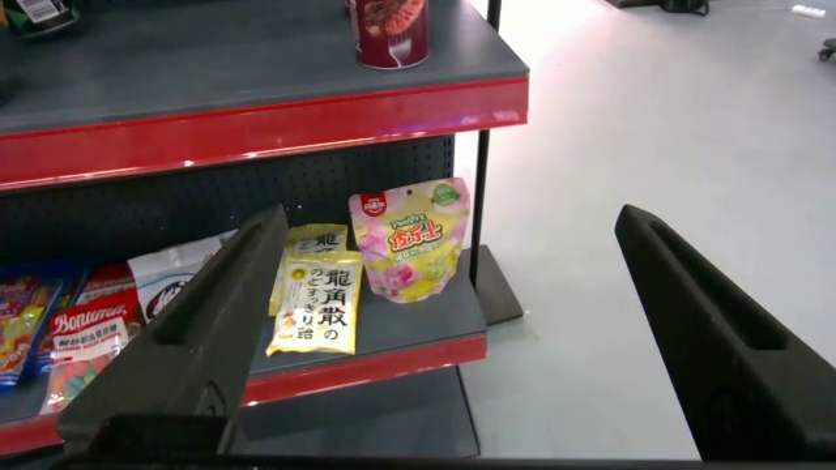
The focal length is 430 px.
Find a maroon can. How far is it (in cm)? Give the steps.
Position in the image: (389, 21)
Opposite edges: (354, 34), (427, 34)
Size in pixels = 427 − 354 = 73 px
True size ≈ 6.1 cm
Depth = focal length × true size / size in pixels = 430 × 6.1 / 73 = 35.9 cm
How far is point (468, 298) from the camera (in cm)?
72.4
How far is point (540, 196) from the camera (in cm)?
171.5
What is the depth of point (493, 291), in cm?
134.6
